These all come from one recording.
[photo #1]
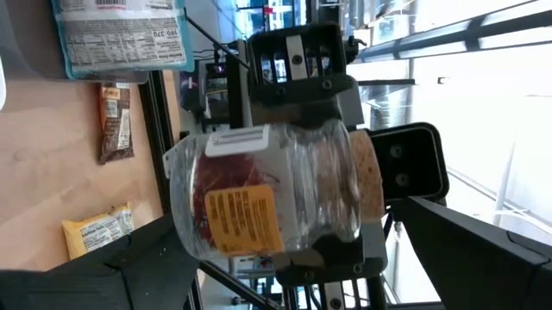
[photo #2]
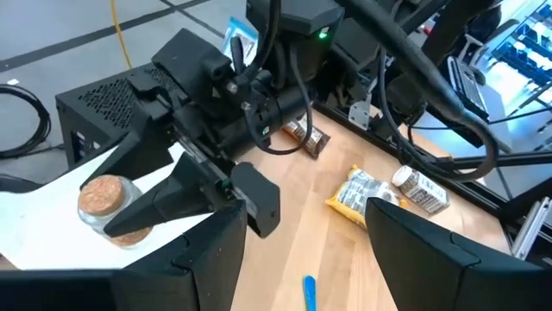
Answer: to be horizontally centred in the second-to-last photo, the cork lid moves left.
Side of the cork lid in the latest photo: left.
